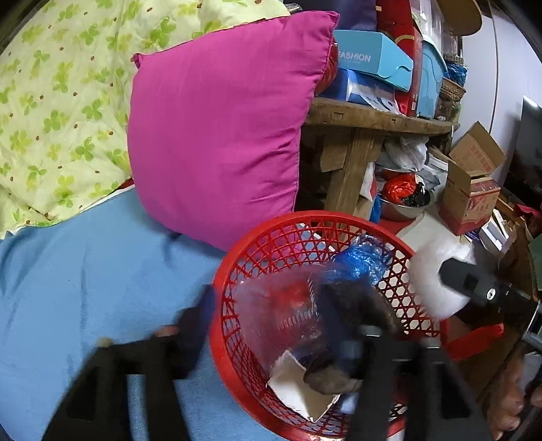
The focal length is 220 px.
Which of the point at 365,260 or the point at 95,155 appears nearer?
the point at 365,260

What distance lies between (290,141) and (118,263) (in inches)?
14.63

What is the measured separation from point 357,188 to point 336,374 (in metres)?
0.51

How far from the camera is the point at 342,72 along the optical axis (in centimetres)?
36.9

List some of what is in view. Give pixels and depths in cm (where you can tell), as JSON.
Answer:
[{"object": "clear plastic box", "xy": [284, 319]}, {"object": "wooden worktop", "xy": [372, 119], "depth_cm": 37.6}, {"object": "bed", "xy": [71, 280]}, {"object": "red basket", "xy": [230, 348]}, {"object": "green flowered quilt", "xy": [47, 95]}, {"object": "pink pillow", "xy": [216, 121], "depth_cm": 22.7}]

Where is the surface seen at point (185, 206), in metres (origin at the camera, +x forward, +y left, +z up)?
(0.298, 0.124, 0.021)

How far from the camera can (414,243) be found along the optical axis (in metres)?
1.01

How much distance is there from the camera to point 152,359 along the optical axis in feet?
0.19

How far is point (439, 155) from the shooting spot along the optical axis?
1.24 m

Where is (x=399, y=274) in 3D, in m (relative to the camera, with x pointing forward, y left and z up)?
(0.228, -0.158, -0.064)

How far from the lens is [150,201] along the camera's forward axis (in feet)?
1.19

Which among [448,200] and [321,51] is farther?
[448,200]

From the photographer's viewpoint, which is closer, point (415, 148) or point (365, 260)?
point (365, 260)

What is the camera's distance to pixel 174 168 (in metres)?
0.28

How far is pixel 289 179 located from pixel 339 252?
10.8 cm

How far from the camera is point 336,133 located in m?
0.39

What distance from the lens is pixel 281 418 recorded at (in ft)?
0.32

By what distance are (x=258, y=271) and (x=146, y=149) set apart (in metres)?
0.26
